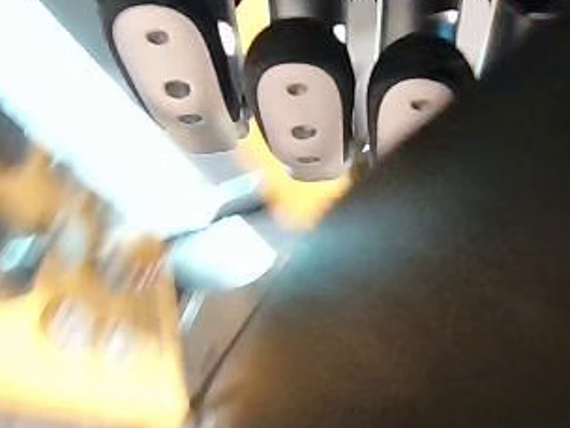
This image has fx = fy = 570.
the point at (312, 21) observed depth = 10.7 cm
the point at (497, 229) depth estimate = 6.5 cm
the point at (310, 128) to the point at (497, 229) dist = 6.0 cm
